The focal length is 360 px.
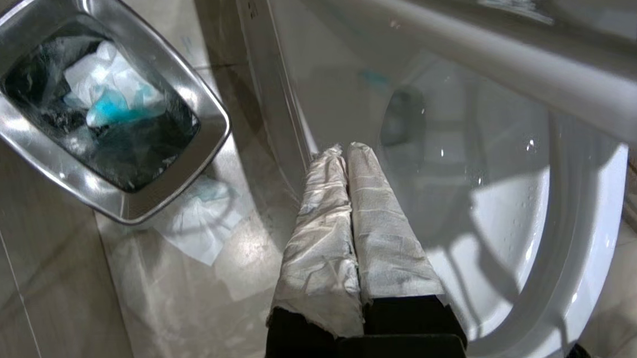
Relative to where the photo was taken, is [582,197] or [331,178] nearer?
[331,178]

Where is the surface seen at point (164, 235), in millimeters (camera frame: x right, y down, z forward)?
(-287, 106, 668)

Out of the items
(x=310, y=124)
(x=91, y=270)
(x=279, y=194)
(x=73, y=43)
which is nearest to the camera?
(x=310, y=124)

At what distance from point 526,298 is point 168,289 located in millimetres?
592

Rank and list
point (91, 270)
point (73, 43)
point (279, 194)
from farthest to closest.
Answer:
point (279, 194) > point (91, 270) > point (73, 43)

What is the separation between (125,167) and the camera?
39.8 cm

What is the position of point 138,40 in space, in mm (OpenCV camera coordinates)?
(-185, -142, 366)

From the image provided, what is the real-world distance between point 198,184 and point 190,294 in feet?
0.708

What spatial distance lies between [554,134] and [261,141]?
469mm

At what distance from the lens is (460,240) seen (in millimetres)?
509

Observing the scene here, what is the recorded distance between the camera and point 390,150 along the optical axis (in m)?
0.535

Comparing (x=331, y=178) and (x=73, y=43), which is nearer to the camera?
(x=331, y=178)

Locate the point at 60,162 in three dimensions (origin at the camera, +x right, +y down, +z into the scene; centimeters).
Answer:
(-25.9, -1.6, 35.5)

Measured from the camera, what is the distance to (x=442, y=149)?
0.523m

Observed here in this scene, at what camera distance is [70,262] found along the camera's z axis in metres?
0.503

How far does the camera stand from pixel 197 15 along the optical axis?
0.632 metres

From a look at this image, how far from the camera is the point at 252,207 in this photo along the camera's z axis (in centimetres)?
70.9

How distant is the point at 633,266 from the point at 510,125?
3.162 ft

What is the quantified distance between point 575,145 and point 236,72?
1.742ft

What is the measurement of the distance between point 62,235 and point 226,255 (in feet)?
0.938

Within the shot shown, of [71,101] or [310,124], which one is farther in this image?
[71,101]

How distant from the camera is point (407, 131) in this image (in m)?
0.537

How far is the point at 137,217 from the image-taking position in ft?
1.223
